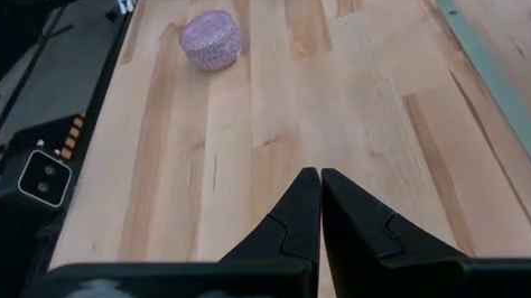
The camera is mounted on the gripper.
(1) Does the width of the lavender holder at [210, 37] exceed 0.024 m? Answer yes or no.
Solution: Yes.
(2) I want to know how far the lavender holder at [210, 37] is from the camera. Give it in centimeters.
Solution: 36.6
